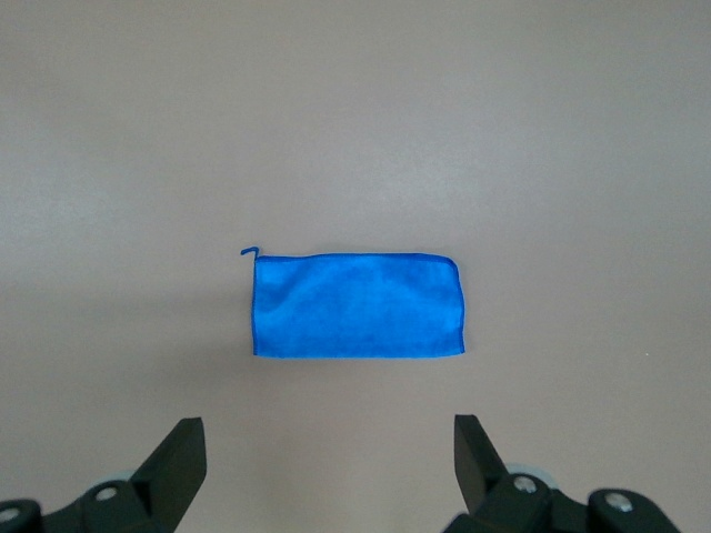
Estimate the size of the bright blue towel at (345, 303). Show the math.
Actual size ≈ 29.8 cm
Opposite edges: (252, 303), (463, 303)
Apparent size = 463 − 252 = 211 px
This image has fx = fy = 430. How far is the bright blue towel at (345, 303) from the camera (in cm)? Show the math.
Depth = focal length × actual size ÷ apparent size = 430 × 29.8 ÷ 211 = 60.7 cm
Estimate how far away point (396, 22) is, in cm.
57.3
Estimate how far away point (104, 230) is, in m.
0.604
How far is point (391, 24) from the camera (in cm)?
57.4
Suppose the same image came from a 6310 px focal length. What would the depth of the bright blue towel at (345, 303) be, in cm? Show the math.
Depth = focal length × actual size ÷ apparent size = 6310 × 29.8 ÷ 211 = 891.2 cm
